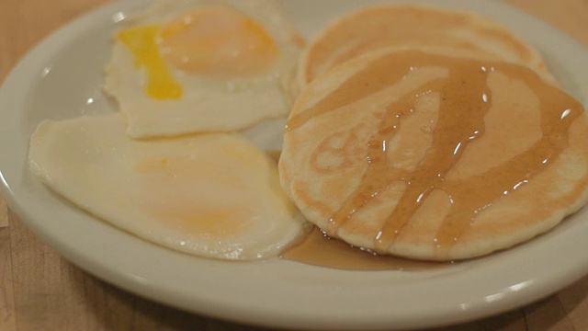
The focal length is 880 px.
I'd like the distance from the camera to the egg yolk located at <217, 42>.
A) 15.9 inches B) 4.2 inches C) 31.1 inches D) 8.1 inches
A

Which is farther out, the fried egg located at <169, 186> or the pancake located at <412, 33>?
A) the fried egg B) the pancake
B

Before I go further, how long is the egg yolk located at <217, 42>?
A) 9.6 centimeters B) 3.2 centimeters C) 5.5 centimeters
C

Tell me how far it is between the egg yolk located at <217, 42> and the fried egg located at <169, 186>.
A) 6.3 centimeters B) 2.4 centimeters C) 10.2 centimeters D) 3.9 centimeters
C

